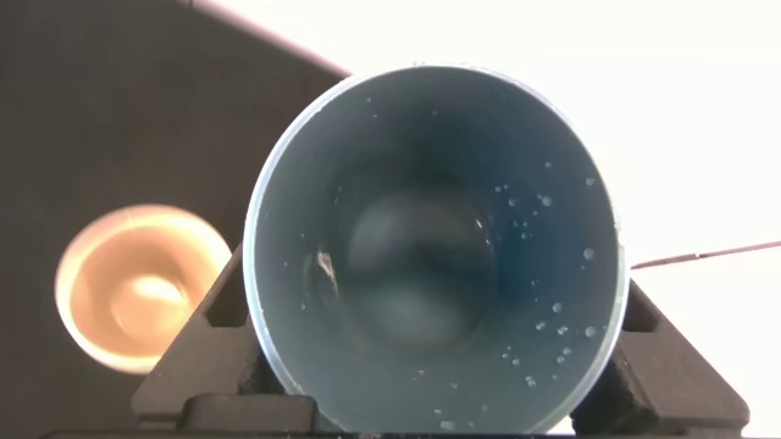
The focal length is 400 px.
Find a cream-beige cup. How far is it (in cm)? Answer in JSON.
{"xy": [139, 299], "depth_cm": 26.9}
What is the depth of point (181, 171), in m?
0.315
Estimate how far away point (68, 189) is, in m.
0.274
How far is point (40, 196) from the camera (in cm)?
26.5
